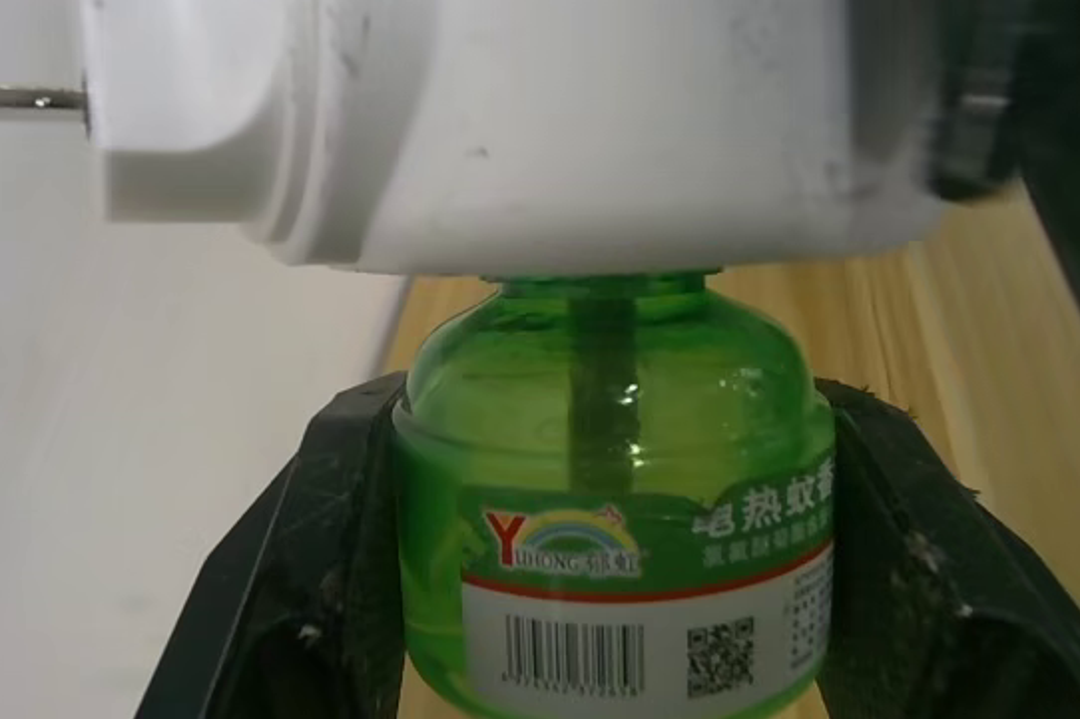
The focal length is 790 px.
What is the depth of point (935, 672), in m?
0.060
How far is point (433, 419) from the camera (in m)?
0.073
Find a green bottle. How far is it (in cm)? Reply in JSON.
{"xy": [660, 630], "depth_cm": 6.4}
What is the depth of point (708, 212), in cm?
5.3
